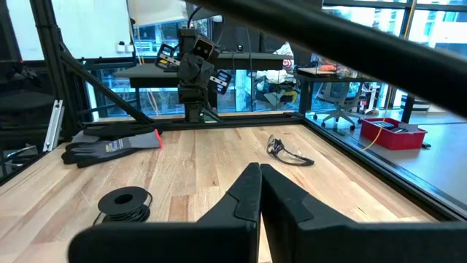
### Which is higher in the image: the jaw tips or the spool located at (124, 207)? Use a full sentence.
The jaw tips are higher in the image.

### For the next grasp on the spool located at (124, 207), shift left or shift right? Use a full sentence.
In this image, the spool located at (124, 207) sits on the gripper's left.

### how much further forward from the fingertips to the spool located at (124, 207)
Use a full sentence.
Along the tool axis, the spool located at (124, 207) sits beyond the tool tip by 0.175 meters.

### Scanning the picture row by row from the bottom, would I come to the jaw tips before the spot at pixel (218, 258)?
No.

